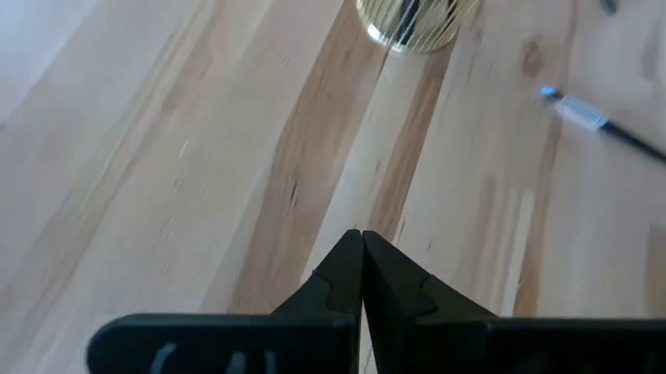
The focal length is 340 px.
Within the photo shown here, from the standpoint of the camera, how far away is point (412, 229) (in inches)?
8.25

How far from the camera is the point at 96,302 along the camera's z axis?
167mm

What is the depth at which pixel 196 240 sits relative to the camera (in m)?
0.18

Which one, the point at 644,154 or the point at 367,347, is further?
the point at 644,154

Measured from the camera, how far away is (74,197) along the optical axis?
0.579 feet

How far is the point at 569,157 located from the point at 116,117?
0.30 m

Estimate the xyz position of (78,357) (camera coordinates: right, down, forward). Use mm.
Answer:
(-124, 81, 160)

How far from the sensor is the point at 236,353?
0.04m

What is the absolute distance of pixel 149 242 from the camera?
17.9 cm

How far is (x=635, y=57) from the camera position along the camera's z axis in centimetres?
28.6

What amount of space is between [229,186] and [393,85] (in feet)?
0.42

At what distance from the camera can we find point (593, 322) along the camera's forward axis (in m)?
0.04

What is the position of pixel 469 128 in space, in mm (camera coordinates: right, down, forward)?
(94, -43, 236)

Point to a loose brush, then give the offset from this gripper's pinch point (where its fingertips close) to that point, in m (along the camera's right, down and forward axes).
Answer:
[604,125], offset (0.198, -0.069, 0.148)

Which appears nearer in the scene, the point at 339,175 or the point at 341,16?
the point at 339,175

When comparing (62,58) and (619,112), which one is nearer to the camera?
(62,58)

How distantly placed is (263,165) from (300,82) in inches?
2.42

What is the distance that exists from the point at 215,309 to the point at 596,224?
25.9cm
